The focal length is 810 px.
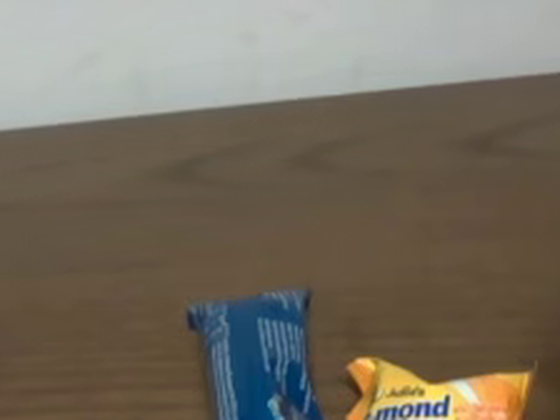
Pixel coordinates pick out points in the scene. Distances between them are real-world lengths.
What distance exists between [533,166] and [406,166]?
75 mm

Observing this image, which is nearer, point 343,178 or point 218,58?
point 343,178

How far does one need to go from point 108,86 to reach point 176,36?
6.5cm

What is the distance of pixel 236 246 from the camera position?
1.458 ft

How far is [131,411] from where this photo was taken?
34.0 centimetres

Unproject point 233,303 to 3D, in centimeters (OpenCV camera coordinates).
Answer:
(-2.0, 4.0, 34.7)

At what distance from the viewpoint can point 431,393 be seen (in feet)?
0.969

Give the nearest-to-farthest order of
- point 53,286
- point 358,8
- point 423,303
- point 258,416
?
point 258,416 < point 423,303 < point 53,286 < point 358,8

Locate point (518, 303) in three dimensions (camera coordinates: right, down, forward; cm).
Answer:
(11.0, 4.4, 38.6)

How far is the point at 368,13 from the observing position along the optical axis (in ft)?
1.943

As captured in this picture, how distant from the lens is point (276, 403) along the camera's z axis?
287mm

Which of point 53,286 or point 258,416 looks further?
point 53,286

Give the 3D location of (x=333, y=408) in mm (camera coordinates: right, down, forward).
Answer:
(21, 82, 334)

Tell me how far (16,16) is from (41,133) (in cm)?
8.6

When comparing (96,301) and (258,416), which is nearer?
(258,416)

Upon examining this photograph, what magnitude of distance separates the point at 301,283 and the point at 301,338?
83 mm

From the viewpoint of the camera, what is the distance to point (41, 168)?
1.789ft

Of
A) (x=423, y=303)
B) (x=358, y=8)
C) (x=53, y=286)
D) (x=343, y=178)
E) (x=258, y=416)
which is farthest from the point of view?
(x=358, y=8)

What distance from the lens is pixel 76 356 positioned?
1.224 feet

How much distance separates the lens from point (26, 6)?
57.3cm

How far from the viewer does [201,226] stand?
46.5 cm

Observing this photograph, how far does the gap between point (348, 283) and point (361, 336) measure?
0.041m

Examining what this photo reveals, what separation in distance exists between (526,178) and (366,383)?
0.213m
